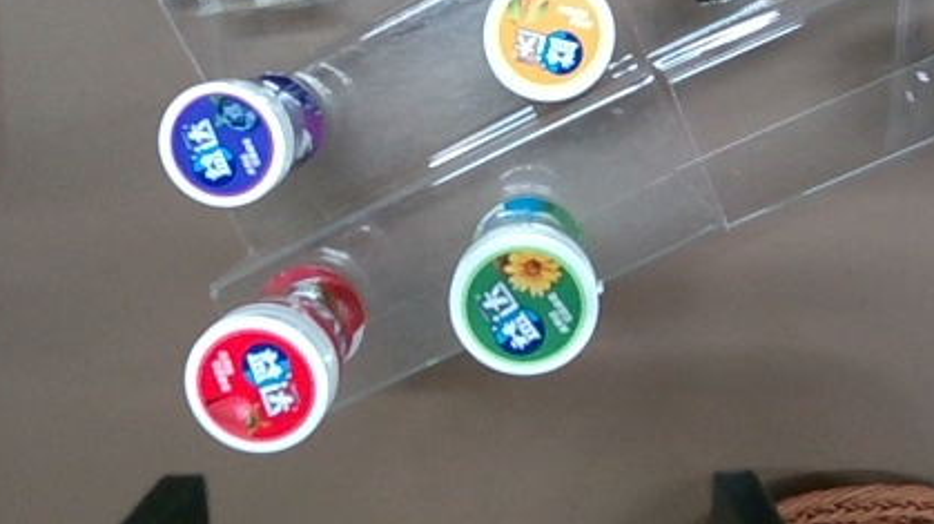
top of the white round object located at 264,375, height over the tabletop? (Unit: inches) Roughly 9.2 inches.
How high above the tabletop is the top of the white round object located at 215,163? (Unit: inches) Roughly 6.7 inches.
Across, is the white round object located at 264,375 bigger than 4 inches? Nope.
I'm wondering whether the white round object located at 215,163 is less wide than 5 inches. Yep.
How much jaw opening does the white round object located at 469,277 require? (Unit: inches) Roughly 2.1 inches.
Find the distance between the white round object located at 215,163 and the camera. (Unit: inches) Roughly 14.6 inches.
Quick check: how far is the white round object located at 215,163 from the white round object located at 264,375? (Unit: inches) Roughly 4.0 inches.
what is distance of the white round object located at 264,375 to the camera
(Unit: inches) Roughly 12.6 inches.
